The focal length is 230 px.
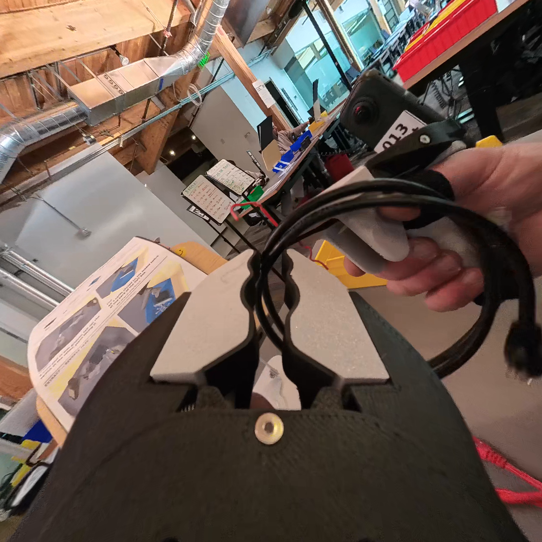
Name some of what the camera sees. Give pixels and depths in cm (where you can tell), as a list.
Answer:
- printed instruction sheet (111, 310): 38.5 cm
- red cord (492, 454)
- blurred black plug (525, 349): 12.1 cm
- looped black ethernet cord (331, 205)
- yellow plastic bin (343, 270)
- grey table (469, 410): 24.1 cm

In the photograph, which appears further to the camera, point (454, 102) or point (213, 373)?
point (454, 102)

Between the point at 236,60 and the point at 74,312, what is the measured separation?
4.82 m

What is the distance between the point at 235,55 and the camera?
12.188 feet

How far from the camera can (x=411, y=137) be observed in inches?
5.15

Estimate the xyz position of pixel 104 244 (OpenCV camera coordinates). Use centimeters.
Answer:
(-280.3, -45.5, 383.7)

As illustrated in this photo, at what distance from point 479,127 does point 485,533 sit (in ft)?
6.24

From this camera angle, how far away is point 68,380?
33.7 centimetres

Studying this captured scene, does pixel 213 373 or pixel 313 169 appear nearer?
pixel 213 373

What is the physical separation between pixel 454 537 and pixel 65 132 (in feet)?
15.71

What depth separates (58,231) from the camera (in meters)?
3.52

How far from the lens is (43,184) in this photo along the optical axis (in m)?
3.30

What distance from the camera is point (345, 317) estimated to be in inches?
3.21

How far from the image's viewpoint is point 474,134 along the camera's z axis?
185.3 centimetres

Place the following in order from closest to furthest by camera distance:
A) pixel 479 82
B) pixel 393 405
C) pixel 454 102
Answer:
pixel 393 405, pixel 479 82, pixel 454 102

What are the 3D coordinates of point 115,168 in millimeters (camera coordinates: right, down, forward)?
(-2825, -1869, 4142)

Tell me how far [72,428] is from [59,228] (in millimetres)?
4803

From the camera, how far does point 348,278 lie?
0.47m
